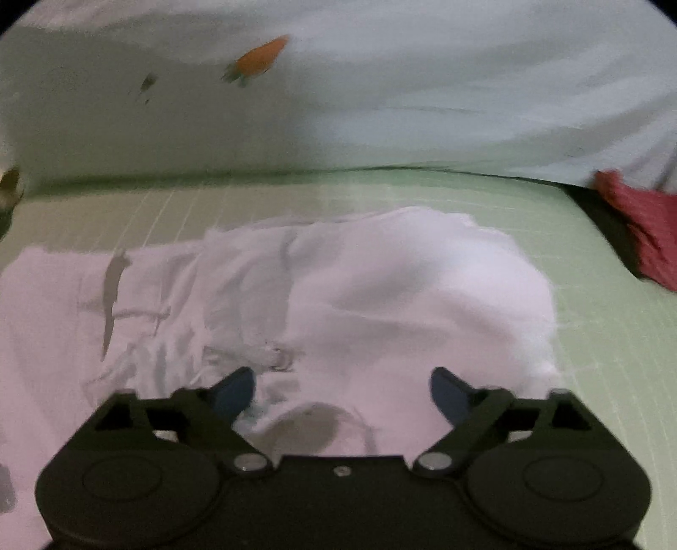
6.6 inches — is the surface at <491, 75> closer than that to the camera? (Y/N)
N
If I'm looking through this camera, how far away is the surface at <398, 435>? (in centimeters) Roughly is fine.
15
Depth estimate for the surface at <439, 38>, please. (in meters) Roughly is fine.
0.22
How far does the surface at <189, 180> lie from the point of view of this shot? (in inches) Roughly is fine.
13
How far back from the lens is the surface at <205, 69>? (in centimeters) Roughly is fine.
21
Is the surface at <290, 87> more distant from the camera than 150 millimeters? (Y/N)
Y
